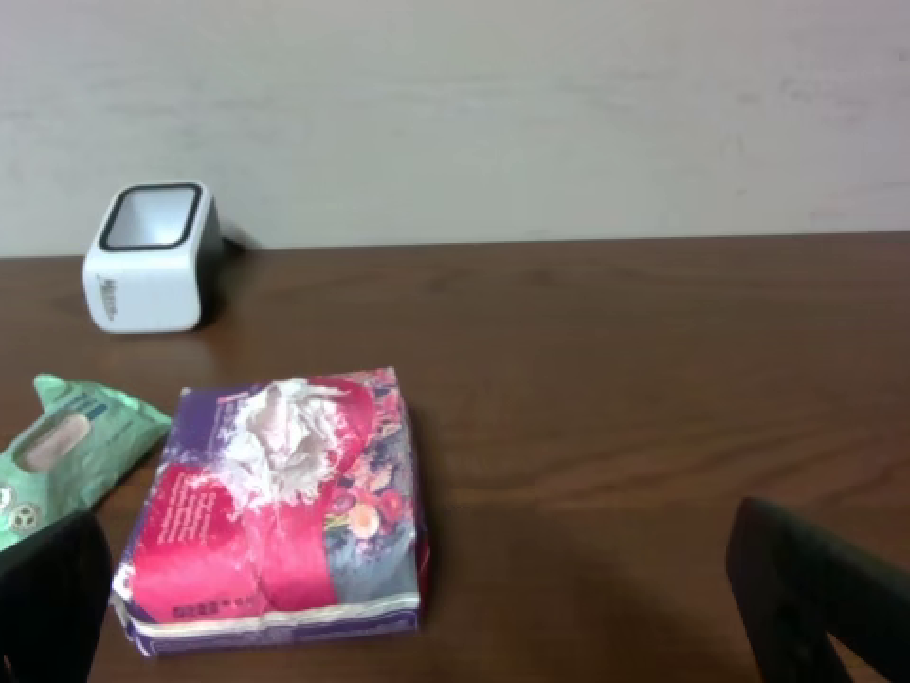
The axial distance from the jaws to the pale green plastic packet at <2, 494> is 0.156 metres.
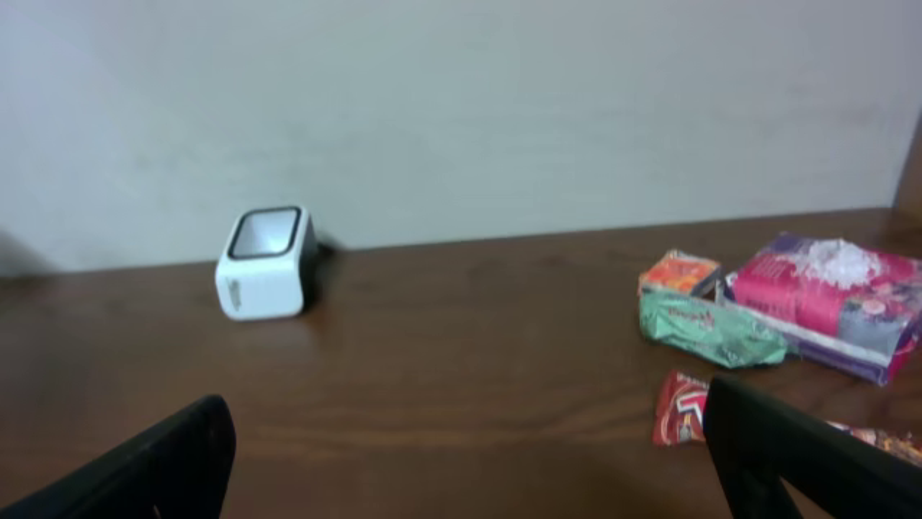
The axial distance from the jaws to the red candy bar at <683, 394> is 0.175 metres.
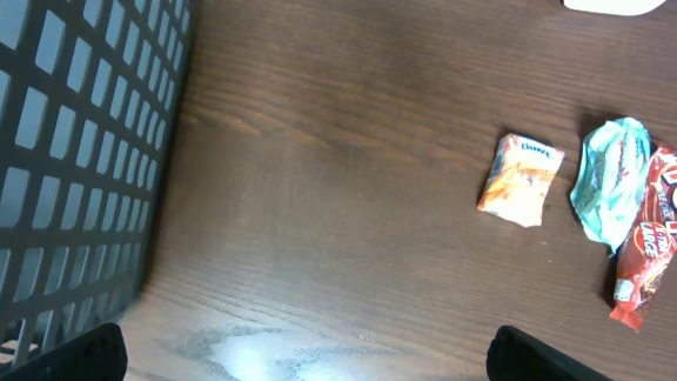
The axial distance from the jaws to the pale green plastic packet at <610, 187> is 0.233 metres.
